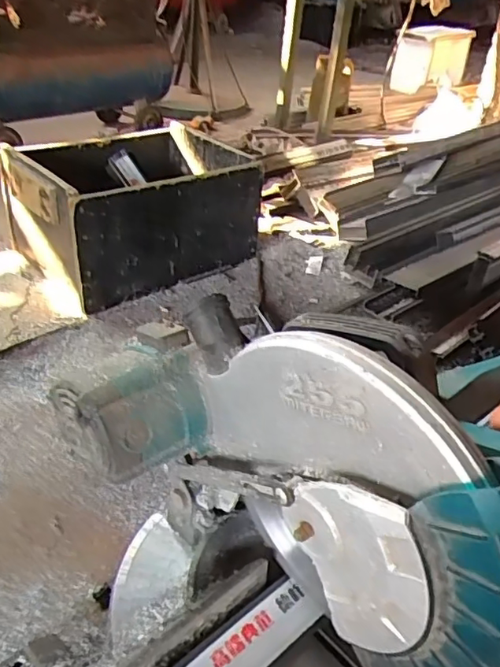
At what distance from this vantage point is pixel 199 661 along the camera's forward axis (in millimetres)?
442

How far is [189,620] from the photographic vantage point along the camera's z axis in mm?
443

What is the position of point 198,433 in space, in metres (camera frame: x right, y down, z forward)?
(-0.045, 0.088, 0.491)

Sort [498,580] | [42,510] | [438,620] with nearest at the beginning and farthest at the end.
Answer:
[498,580]
[438,620]
[42,510]

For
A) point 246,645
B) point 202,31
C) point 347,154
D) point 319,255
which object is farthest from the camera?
point 202,31

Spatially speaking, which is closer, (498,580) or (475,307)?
(498,580)

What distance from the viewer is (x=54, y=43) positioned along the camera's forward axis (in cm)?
170.2

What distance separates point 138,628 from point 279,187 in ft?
4.080

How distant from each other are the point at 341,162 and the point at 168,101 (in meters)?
1.147

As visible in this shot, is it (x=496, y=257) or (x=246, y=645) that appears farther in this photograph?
(x=496, y=257)

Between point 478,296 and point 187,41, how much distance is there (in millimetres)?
1793

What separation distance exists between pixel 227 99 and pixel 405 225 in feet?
5.241

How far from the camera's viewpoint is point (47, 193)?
3.299 feet

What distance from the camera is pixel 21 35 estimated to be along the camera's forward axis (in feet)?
5.372

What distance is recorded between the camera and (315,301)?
3.795ft

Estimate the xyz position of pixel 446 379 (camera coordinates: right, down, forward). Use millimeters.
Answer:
(145, 34, 414)

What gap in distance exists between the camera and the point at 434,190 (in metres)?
1.393

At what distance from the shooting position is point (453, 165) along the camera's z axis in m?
1.661

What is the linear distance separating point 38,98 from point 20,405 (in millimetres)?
1348

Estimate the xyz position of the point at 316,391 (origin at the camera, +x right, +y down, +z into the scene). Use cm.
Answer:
(4.4, 3.8, 36.9)

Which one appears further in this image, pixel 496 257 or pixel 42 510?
pixel 496 257

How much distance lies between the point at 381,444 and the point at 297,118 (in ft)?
6.801

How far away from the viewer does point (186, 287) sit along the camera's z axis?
1.167 meters
